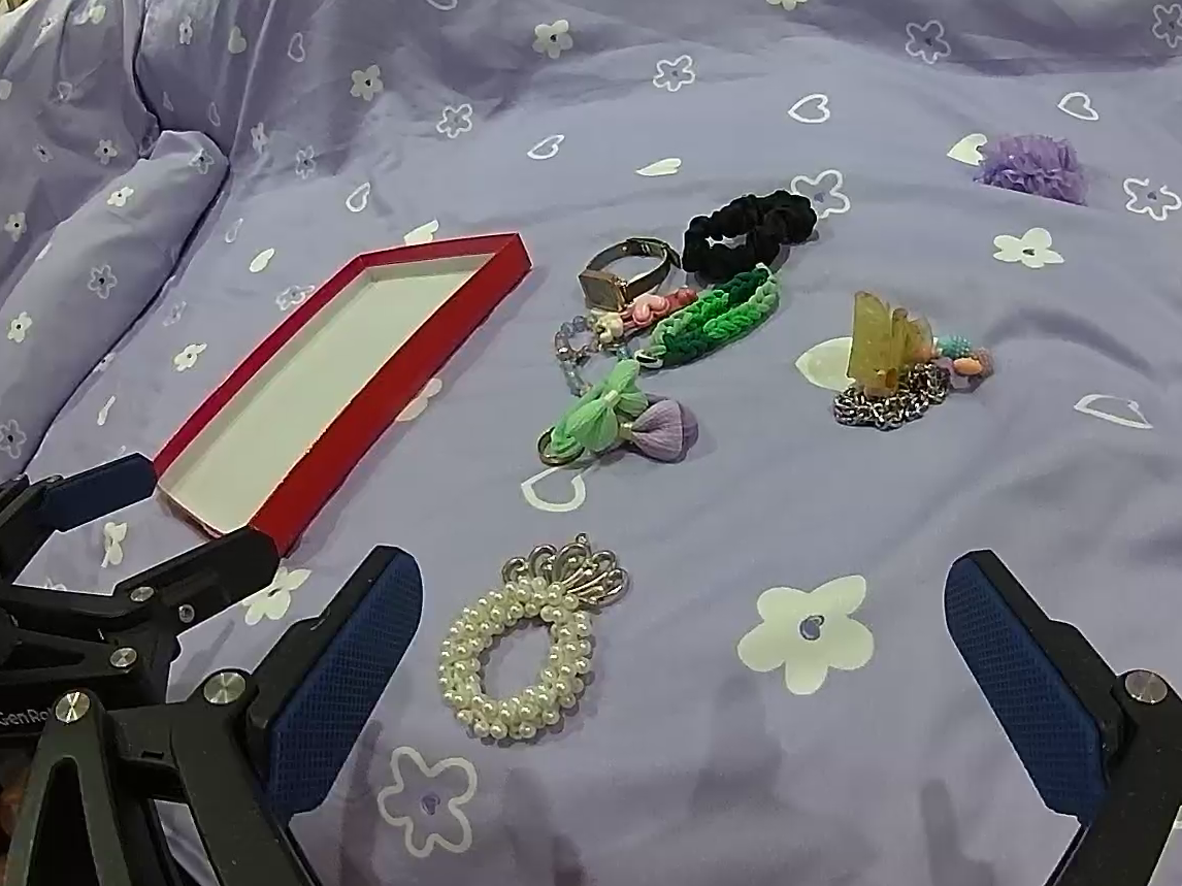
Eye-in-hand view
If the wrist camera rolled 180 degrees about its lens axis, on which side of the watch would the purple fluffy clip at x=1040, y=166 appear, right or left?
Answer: left
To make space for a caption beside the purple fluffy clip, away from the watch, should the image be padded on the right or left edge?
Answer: right
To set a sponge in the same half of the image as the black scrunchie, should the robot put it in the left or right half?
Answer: right
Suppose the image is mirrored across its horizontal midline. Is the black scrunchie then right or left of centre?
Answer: right
